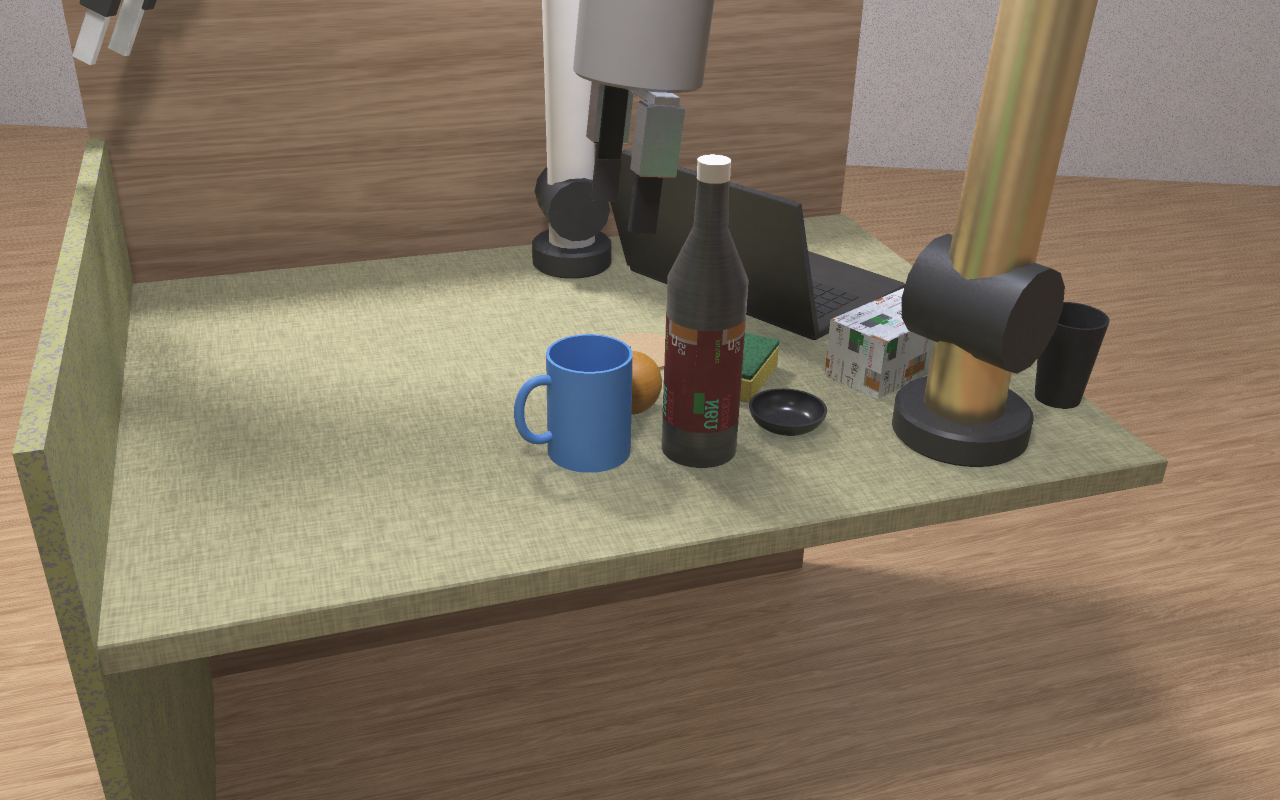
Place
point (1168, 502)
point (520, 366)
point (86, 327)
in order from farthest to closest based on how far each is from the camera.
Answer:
point (1168, 502), point (520, 366), point (86, 327)

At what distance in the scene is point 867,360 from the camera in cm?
131.5

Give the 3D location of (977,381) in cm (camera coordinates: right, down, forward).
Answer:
(33.1, -1.8, 118.8)

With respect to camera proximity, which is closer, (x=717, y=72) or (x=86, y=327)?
(x=86, y=327)

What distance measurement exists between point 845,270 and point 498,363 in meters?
0.508

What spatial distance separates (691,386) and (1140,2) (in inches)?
134.25

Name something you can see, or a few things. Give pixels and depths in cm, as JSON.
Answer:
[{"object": "bowl", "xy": [787, 411], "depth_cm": 128.6}, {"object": "mug", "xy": [584, 403], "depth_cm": 114.3}]

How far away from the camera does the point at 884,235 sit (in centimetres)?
365.8

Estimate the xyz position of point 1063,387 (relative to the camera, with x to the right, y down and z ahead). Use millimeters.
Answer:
(455, -13, 1299)

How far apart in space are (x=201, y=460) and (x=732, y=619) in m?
1.105

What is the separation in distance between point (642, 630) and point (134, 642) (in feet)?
3.844

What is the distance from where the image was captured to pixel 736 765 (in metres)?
1.775

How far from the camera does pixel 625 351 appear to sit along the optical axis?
118.2 cm

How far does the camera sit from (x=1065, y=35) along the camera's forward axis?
1.041 m

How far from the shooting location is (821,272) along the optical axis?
1.599 m

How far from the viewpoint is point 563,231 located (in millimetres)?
1563

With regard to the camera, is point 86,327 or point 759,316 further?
point 759,316

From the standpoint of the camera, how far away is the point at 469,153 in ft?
5.377
